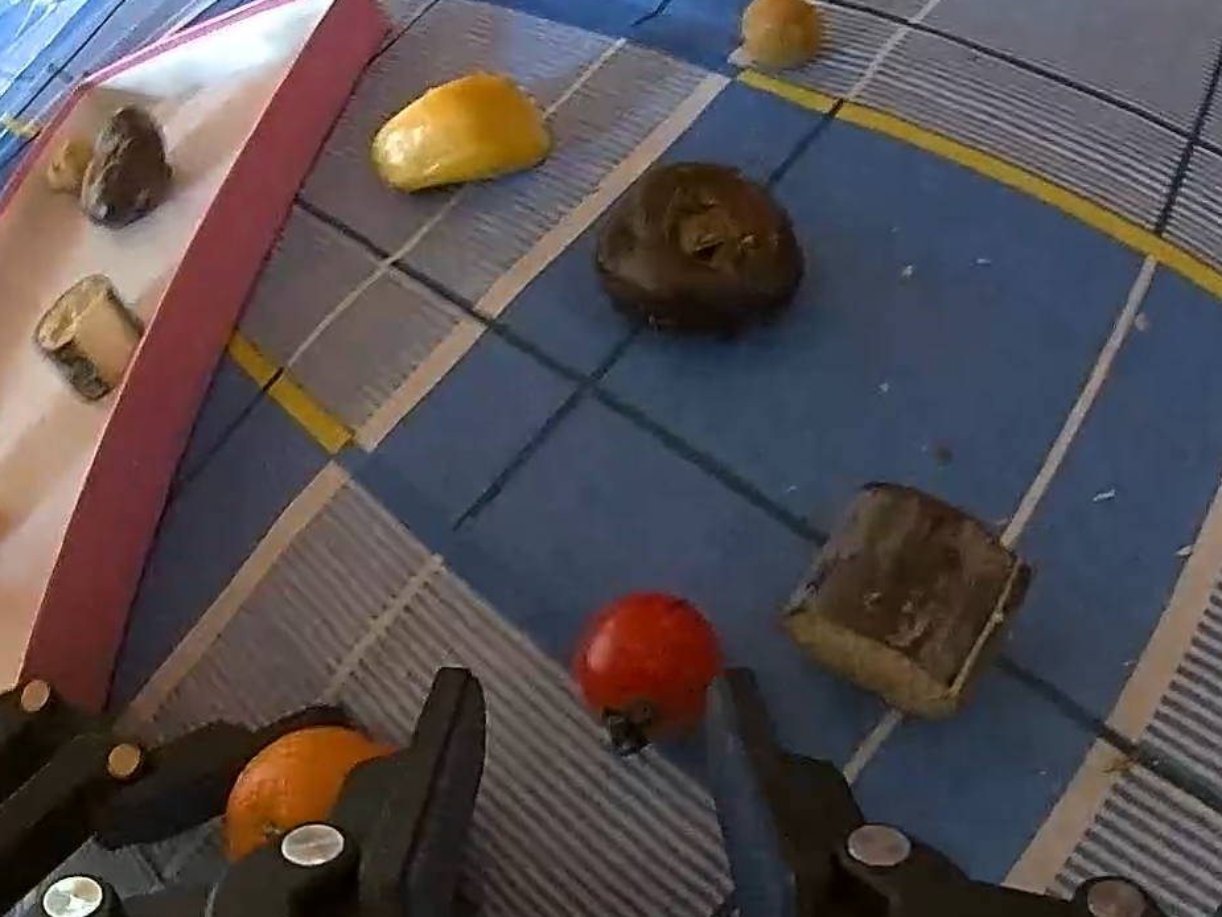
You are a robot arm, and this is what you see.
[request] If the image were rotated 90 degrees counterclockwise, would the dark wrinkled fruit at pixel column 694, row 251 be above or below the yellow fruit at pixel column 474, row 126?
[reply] Above
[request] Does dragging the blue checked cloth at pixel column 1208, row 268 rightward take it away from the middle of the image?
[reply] Yes
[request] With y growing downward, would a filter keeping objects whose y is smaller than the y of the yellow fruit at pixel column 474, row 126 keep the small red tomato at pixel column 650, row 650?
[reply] No
